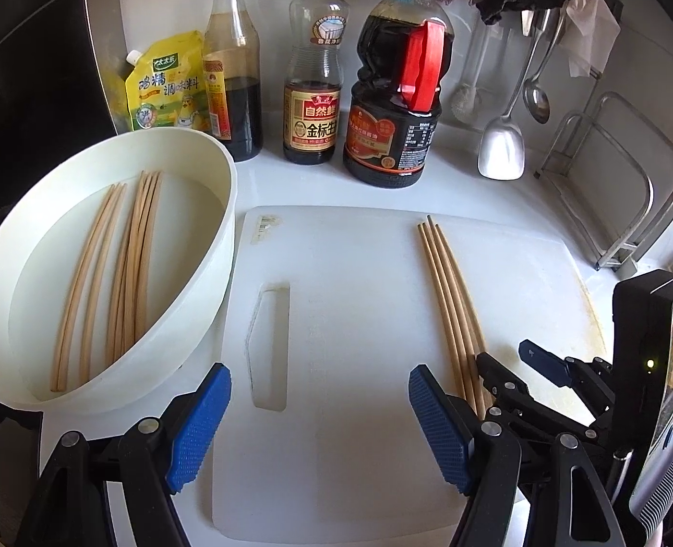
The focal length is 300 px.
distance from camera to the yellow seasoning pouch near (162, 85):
279 mm.
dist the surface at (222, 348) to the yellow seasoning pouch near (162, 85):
348 mm.
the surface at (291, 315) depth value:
207 mm.
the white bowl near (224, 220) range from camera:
165 mm.
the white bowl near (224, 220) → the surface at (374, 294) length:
122 mm.
